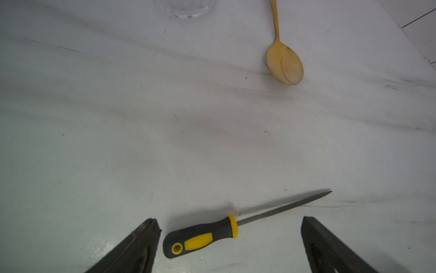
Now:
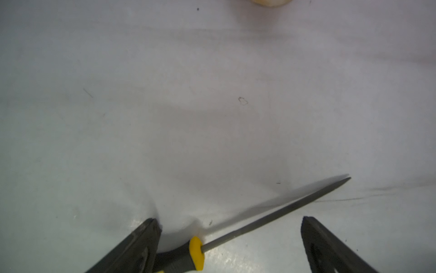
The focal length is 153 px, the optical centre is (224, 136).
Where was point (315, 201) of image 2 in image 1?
[307, 204]
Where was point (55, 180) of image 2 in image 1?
[148, 165]
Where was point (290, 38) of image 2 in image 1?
[296, 100]
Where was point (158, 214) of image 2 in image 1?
[206, 199]
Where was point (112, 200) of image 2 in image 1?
[179, 184]
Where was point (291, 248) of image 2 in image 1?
[291, 238]
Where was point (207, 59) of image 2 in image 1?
[249, 105]
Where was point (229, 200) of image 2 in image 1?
[253, 195]
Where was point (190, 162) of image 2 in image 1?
[232, 165]
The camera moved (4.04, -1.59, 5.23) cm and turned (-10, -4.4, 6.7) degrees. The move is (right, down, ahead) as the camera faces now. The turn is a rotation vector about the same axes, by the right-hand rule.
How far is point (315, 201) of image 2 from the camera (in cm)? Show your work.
In image 1: (307, 204)
Lens distortion: small, but non-square pixels can throw off triangulation
Estimated depth ~ 10.8 cm
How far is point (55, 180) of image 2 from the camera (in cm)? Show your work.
In image 1: (148, 165)
Lens distortion: small
Without the rotation = (148, 165) rotated by (10, 4.4, -6.7) degrees = (166, 145)
Parallax in x = 166 - 55 = 111 px
Pixels from centre = 166 - 224 = -58 px
Depth = (focal length * move right - pixels from centre * move ahead) / parallax = (153 * 4.04 - (-58) * 5.23) / 111 = (618.12 - (-303.34)) / 111 = 921.46 / 111 = 8.3 cm
